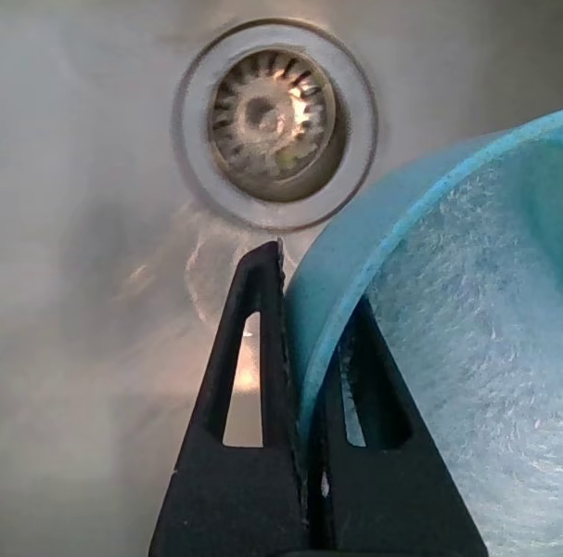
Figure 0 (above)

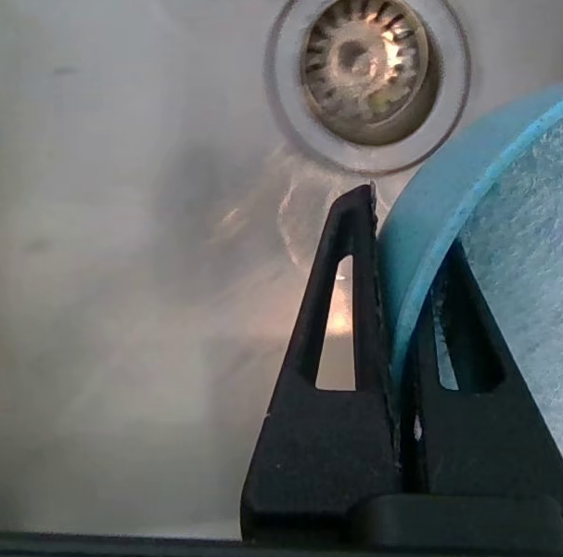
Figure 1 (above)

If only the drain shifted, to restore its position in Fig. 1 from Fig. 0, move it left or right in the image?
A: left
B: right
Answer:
B
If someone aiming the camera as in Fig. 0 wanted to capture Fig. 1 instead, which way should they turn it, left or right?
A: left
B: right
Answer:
A
